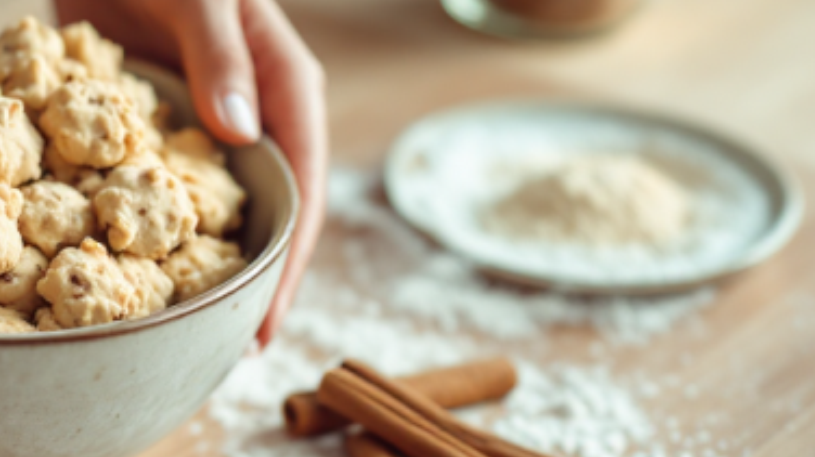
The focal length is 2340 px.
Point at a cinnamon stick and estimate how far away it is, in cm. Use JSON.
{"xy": [423, 384], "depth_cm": 70.8}
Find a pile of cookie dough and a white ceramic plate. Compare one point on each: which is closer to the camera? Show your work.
Pile of cookie dough: pixel (11, 187), depth: about 64.5 cm
White ceramic plate: pixel (562, 131), depth: about 85.2 cm
Depths: 64.5 < 85.2
Closer to the camera: pile of cookie dough
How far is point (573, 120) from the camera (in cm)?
85.6
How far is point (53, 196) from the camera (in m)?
0.644
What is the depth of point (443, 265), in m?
0.782
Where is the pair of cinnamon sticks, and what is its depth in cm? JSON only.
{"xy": [425, 440], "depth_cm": 67.3}
